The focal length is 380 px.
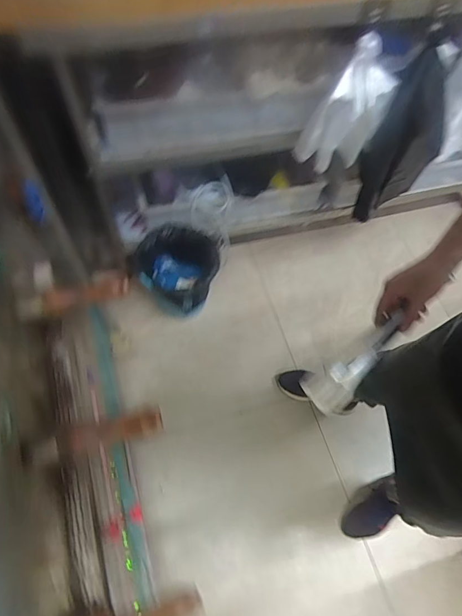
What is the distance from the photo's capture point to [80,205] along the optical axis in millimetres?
1069

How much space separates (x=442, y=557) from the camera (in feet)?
3.160

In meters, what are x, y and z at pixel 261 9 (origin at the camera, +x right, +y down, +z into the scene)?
(0.054, -0.532, 0.734)

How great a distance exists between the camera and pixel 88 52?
2.552 ft

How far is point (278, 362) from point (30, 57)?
93.2cm

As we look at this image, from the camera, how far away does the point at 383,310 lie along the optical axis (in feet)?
1.897

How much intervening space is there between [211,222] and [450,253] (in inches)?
31.42

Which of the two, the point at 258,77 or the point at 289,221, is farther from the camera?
the point at 289,221

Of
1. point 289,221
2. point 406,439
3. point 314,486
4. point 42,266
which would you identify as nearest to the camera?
point 42,266

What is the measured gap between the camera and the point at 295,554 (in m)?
0.971

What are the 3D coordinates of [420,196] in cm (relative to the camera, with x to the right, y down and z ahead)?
(67.5, -39.1, 140.5)

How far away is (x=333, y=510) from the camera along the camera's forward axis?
1.023m

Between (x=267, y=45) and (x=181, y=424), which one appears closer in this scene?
(x=267, y=45)

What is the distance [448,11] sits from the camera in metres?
0.819

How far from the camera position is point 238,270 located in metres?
1.336

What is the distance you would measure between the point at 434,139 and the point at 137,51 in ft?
2.403

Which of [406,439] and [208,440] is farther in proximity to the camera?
[208,440]

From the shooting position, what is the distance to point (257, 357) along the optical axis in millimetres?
1196

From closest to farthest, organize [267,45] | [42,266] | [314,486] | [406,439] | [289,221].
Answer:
1. [42,266]
2. [406,439]
3. [267,45]
4. [314,486]
5. [289,221]

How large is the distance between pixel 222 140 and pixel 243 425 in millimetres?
778

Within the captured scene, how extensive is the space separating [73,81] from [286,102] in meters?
0.472

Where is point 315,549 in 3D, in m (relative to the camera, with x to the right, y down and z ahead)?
(0.225, 0.647, 0.976)

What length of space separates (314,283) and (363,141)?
1.685 ft
